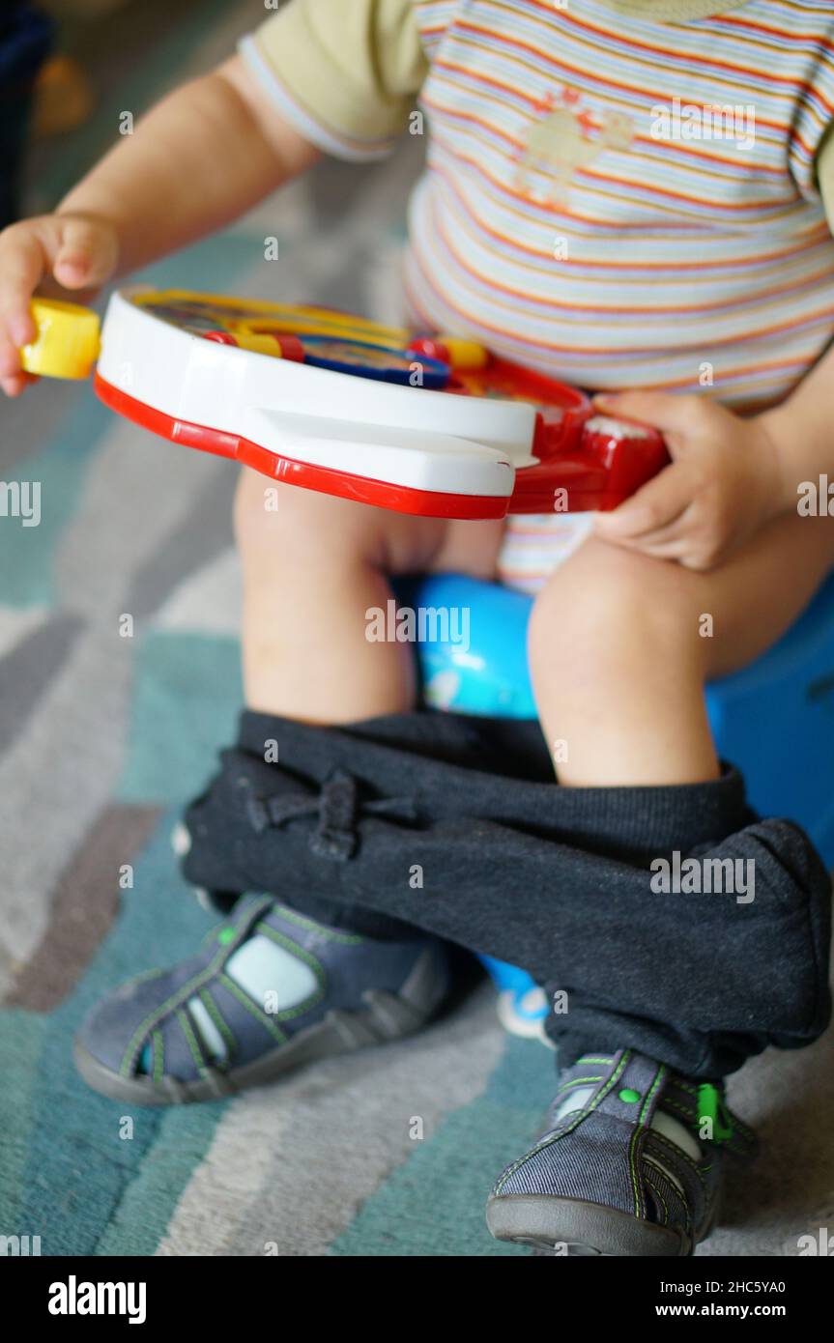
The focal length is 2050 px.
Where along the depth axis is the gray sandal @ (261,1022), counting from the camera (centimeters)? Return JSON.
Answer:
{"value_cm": 70.5}
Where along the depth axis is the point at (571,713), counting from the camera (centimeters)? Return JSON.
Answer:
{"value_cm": 67.4}
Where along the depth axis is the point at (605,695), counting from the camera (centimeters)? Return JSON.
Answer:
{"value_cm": 66.4}
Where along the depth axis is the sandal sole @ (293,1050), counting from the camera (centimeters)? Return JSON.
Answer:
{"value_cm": 71.2}
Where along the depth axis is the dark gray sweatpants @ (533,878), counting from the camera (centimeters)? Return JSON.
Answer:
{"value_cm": 65.0}
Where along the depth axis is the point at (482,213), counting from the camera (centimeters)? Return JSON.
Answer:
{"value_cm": 74.5}
